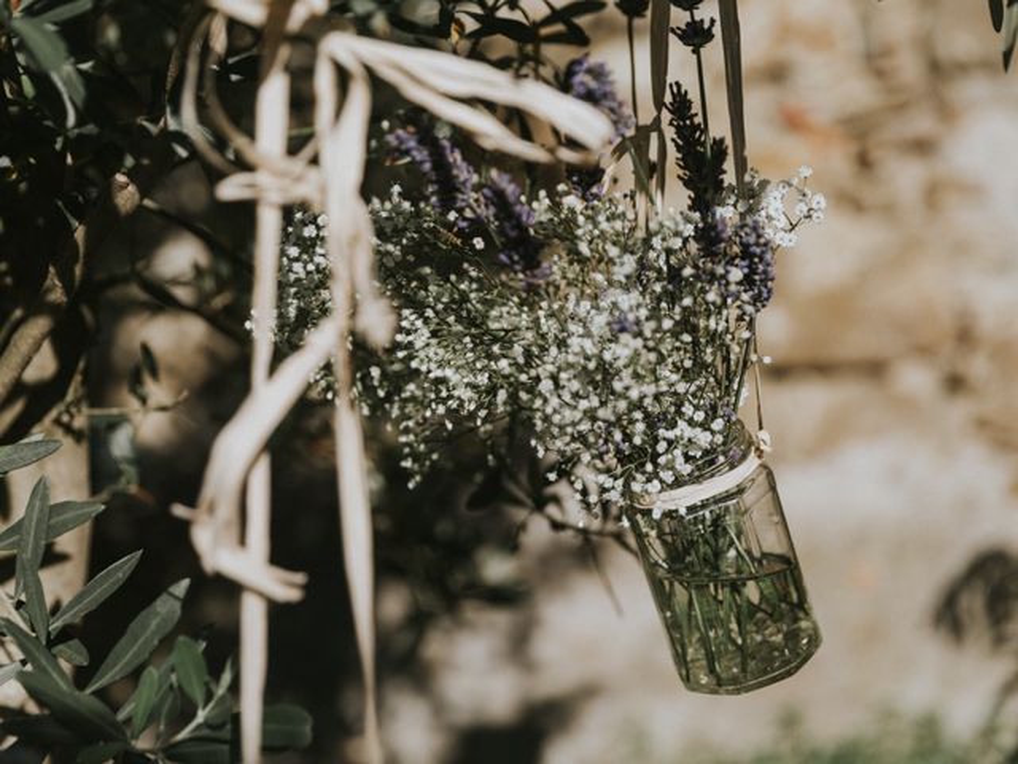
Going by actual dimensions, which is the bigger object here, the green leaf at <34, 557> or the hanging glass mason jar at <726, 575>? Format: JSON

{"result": "hanging glass mason jar"}

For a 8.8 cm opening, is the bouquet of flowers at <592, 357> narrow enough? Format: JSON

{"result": false}

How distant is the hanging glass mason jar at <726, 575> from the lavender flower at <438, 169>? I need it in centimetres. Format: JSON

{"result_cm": 22.2}

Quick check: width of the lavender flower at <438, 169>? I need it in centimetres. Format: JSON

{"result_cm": 1.8}

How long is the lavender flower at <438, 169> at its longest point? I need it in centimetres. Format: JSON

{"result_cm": 5.1}

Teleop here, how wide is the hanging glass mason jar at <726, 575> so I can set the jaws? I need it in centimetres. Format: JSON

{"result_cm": 6.6}

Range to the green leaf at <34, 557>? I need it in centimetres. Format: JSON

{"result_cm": 73.6}

